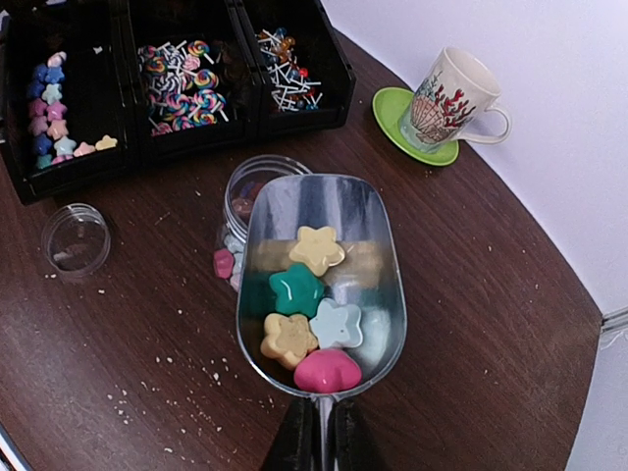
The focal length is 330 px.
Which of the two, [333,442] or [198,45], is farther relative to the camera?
[198,45]

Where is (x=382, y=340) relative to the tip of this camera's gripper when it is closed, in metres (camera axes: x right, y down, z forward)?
(0.021, -0.017, 0.020)

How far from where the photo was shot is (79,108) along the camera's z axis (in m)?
0.264

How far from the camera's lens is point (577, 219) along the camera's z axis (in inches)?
18.30

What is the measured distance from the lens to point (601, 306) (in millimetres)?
500

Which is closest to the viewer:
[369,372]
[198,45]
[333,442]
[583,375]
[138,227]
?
[333,442]

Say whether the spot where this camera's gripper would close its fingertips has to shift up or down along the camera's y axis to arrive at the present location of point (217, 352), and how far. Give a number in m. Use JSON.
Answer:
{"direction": "down", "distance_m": 0.044}

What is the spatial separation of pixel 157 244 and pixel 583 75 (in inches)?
23.13

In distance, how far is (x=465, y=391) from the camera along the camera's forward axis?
0.317 meters

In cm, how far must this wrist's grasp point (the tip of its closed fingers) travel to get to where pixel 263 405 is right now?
18.6

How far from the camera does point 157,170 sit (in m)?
0.306

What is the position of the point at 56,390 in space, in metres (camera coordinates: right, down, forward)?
(-0.212, 0.126, 0.189)

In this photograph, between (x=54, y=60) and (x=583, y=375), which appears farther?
(x=583, y=375)

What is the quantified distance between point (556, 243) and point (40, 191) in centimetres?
75.0

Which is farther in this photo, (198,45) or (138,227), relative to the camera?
(198,45)

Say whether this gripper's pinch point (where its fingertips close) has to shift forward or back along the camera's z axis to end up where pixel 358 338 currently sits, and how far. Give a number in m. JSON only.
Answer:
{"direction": "forward", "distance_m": 0.024}

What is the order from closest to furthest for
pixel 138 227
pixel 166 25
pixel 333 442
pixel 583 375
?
pixel 333 442 → pixel 138 227 → pixel 166 25 → pixel 583 375

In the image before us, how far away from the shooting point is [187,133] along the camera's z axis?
0.285m

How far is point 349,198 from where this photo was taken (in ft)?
0.495

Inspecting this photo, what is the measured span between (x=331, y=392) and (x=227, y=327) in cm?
19.7

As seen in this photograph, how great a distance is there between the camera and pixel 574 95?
0.367 meters

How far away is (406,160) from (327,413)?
40.5 centimetres

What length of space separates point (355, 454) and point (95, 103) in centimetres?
36.8

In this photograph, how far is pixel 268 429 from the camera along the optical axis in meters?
0.241

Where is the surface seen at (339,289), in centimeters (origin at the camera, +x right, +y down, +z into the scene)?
(0.8, 2.3, 13.2)

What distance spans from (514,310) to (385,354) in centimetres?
38.3

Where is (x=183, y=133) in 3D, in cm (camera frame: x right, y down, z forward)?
(-12.6, -9.2, 28.2)
